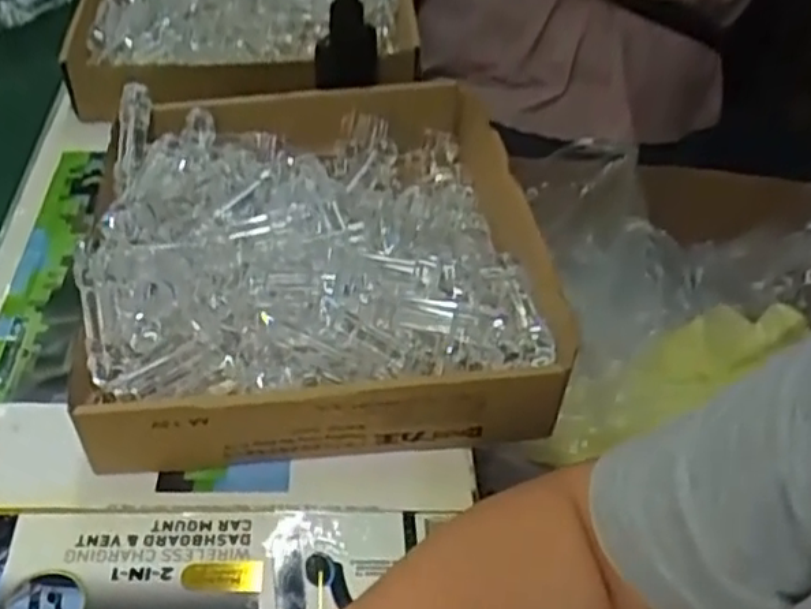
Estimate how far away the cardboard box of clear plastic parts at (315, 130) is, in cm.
57.6
